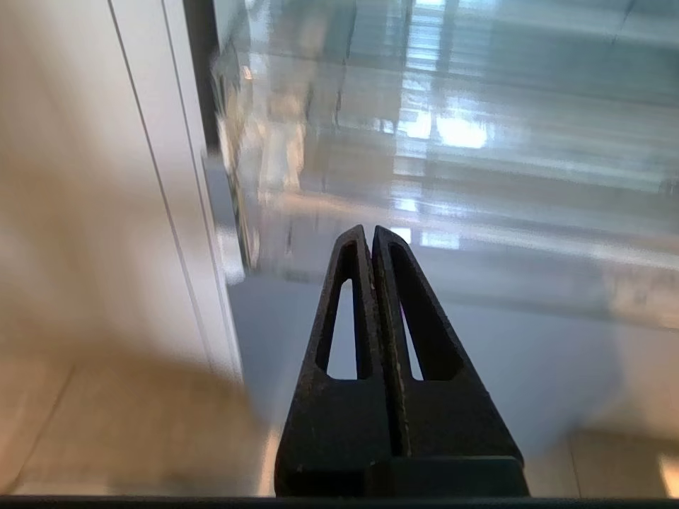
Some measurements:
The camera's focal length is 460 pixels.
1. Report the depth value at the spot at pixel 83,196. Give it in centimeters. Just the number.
61.2
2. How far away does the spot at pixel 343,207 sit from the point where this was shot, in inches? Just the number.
18.4
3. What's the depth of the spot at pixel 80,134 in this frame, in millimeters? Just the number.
531
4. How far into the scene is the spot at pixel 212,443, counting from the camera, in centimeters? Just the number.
101.0
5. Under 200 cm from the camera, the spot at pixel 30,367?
yes
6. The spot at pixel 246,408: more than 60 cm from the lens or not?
yes
